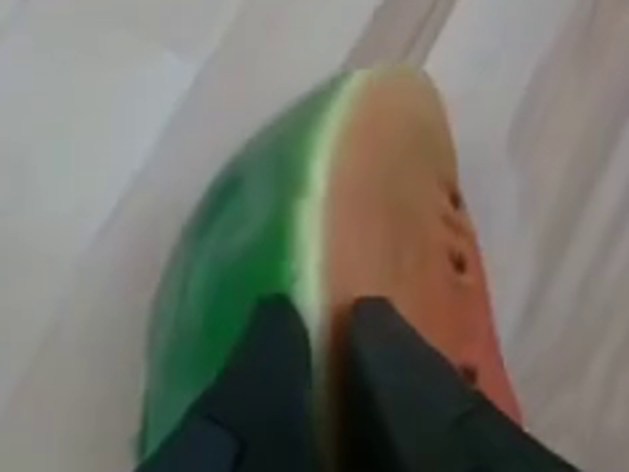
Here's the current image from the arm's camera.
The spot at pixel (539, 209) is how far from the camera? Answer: The camera is 0.195m from the spot at pixel (539, 209).
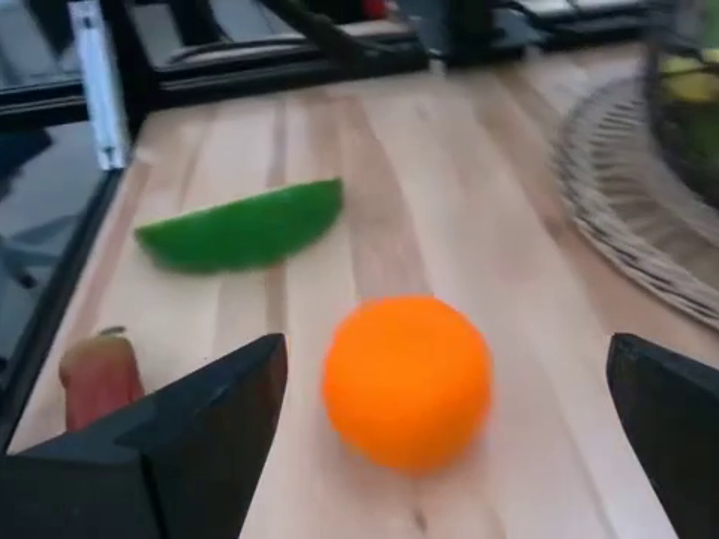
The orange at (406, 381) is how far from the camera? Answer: The camera is 0.190m from the orange at (406, 381).
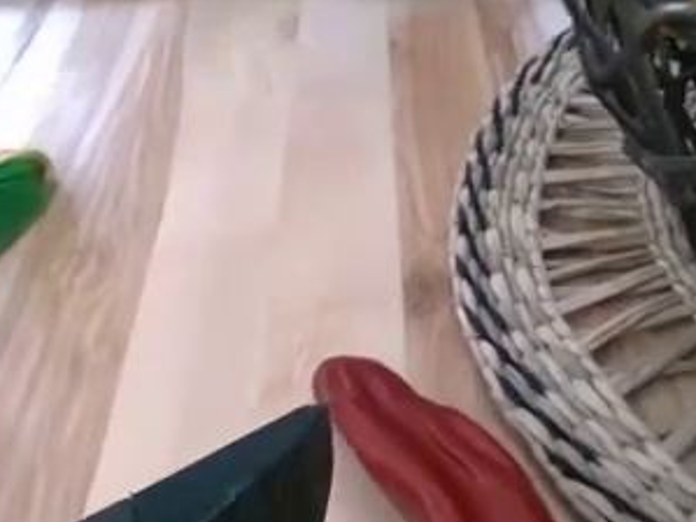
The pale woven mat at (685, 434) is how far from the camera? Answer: The camera is 0.188m from the pale woven mat at (685, 434).
